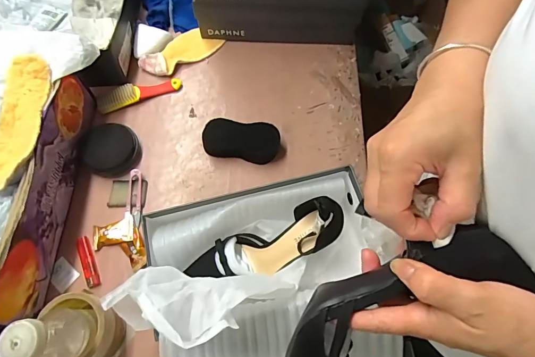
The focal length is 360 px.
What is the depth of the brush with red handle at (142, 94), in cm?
68.2
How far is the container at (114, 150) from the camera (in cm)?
61.6
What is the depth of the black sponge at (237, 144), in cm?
61.7
